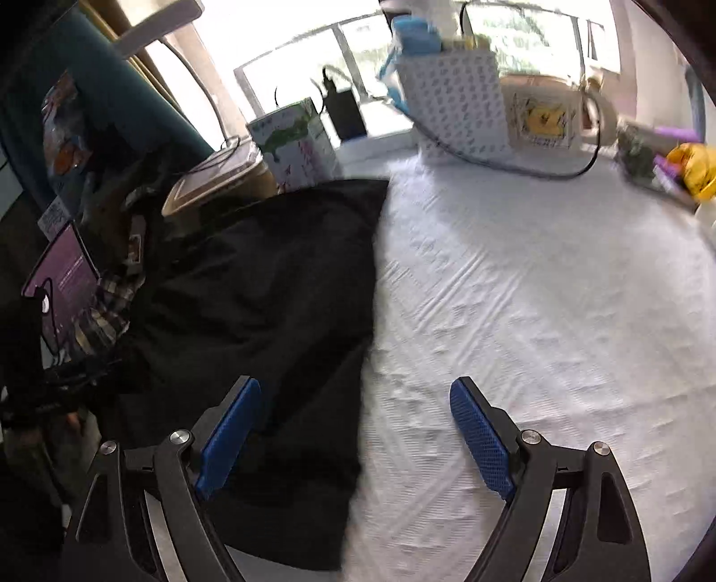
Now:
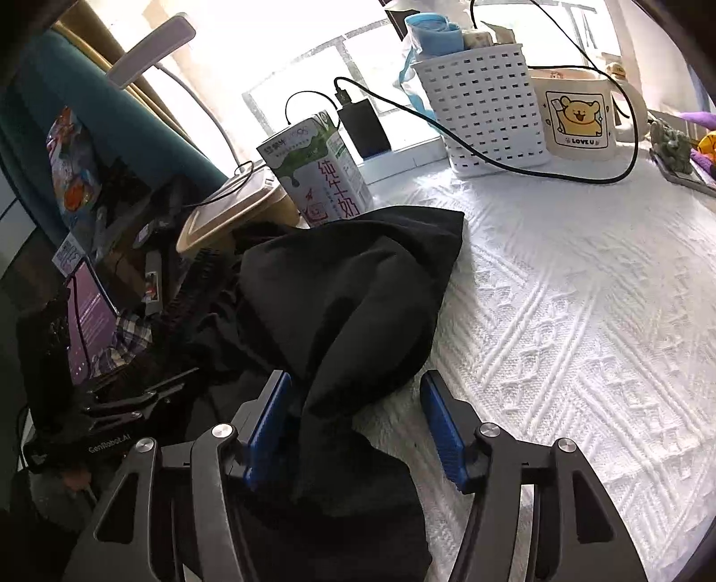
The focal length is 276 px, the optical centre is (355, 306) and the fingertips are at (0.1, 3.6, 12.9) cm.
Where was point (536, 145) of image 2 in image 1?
[499, 140]
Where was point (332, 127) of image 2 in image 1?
[314, 113]
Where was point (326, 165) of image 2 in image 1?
[306, 145]
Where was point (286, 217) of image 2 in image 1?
[265, 189]
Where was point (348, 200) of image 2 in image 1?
[322, 177]
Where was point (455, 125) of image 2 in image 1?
[424, 118]
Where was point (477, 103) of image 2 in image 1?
[447, 100]
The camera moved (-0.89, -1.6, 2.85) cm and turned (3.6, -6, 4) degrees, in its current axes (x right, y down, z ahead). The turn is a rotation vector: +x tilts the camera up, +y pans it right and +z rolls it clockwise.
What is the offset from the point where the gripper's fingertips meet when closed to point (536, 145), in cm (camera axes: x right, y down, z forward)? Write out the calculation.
In image 1: (499, 140)
Lens distortion: too large to triangulate
Estimated depth ≈ 16.8 cm
Right of the camera ≈ 15.5 cm
Down from the camera ≈ -13.9 cm
From the fingertips = (right, down, depth) − fingertips = (15.5, -13.9, 16.8) − (0.1, 3.6, 12.9) = (15.4, -17.5, 3.9) cm
Between the fingers? no
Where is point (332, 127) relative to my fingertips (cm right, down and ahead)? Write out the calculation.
In image 1: (314, 113)
Lens distortion: too large to triangulate
Estimated depth ≈ 21.7 cm
Right of the camera ≈ -2.1 cm
Down from the camera ≈ -16.7 cm
From the fingertips = (right, down, depth) − fingertips = (-2.1, -16.7, 21.7) − (0.1, 3.6, 12.9) = (-2.2, -20.3, 8.8) cm
Between the fingers? no
